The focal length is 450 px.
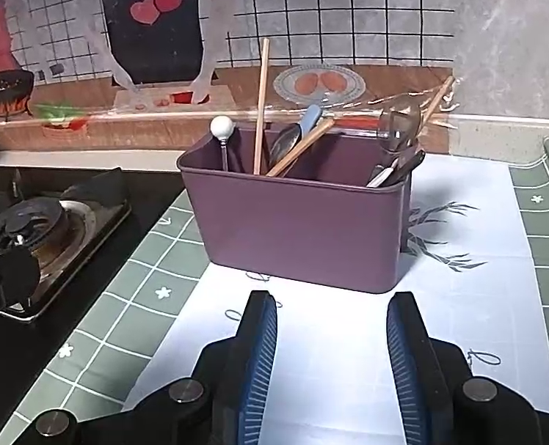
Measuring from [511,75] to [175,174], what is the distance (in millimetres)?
443

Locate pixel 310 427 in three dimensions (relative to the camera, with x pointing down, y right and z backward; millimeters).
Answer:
(133, 20, -272)

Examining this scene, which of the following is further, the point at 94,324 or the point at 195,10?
the point at 195,10

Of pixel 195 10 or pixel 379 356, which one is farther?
pixel 195 10

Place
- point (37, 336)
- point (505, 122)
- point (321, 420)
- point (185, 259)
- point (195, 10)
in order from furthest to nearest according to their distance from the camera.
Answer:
1. point (195, 10)
2. point (505, 122)
3. point (185, 259)
4. point (37, 336)
5. point (321, 420)

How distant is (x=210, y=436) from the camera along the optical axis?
7.5cm

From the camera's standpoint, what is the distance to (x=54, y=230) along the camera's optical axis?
0.45 meters

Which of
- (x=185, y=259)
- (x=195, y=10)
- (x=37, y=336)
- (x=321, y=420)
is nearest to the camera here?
(x=321, y=420)

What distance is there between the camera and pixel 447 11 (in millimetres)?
447

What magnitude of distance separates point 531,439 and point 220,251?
14.43 inches

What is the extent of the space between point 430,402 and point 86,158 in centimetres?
70.8

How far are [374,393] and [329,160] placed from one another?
0.20 m

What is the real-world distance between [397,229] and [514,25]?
12.12 inches

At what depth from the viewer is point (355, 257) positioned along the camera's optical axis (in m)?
0.35

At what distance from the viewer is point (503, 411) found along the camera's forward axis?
0.216 feet

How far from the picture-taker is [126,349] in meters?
0.35

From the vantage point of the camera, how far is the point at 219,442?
73 mm

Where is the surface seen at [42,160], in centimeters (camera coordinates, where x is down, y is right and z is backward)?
(-9.9, -40.9, -71.4)

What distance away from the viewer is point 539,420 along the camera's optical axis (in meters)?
0.06

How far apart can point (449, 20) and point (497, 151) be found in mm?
174

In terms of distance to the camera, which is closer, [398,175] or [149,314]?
[398,175]

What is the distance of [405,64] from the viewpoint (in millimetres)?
501

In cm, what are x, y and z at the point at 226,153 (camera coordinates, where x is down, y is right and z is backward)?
(-6.4, -4.6, -41.9)
